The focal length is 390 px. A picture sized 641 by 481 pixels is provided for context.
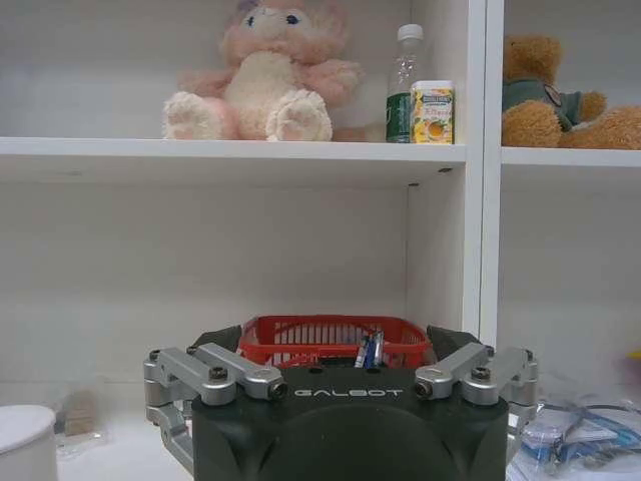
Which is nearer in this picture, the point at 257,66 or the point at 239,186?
the point at 257,66

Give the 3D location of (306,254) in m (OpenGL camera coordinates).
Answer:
(-0.014, -0.018, -0.645)

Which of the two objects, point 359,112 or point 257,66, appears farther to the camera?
point 359,112

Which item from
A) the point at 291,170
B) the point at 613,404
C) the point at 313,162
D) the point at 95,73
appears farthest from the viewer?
the point at 95,73

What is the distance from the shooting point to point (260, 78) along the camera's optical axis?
509mm

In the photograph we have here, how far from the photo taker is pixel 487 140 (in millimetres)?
411

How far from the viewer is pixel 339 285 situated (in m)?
0.648

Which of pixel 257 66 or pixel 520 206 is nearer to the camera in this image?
pixel 257 66

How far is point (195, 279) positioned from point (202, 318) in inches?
2.58

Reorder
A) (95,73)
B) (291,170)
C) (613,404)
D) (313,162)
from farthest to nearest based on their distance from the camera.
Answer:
(95,73) > (613,404) > (291,170) > (313,162)

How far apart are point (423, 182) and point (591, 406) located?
37.0 cm

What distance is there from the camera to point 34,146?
0.395 m

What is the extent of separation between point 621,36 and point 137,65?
0.803 meters

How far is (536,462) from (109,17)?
84.6cm

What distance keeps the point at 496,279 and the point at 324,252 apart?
293mm

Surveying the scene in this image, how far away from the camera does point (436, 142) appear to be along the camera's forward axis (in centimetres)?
44.1

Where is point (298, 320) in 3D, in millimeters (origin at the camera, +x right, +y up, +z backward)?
(-27, -125, -637)

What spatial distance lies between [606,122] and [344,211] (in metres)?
0.365

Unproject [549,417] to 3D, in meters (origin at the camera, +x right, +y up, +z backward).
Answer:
(0.260, -0.194, -0.431)

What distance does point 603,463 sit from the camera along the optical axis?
401mm

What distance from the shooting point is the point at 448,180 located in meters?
0.463

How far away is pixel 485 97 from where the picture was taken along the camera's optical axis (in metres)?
0.411

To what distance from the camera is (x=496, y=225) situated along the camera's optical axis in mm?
414
